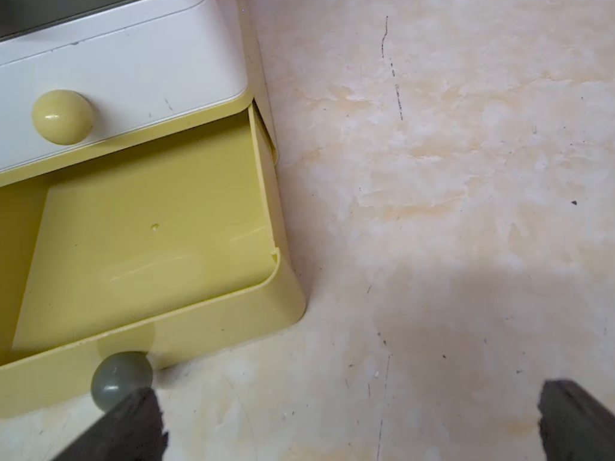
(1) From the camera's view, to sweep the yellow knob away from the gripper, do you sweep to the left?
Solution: yes
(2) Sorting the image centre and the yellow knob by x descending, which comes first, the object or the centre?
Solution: the centre
